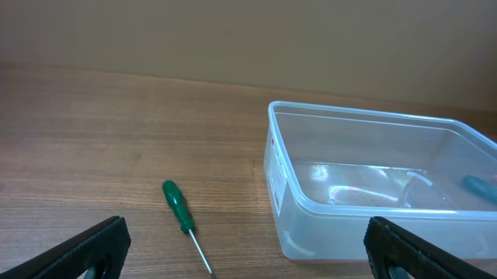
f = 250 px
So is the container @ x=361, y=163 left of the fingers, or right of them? right
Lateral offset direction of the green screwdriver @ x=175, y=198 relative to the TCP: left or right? left
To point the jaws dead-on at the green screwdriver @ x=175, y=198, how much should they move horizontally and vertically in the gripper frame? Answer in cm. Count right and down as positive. -8.5, 11.3
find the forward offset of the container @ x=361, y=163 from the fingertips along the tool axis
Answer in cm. 27.5
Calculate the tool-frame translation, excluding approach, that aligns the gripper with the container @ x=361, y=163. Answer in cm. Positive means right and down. 17.9, 13.9
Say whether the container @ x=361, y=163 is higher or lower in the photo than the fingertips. higher
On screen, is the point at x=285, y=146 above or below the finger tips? above
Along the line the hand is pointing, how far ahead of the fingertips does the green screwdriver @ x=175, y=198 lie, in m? 0.158
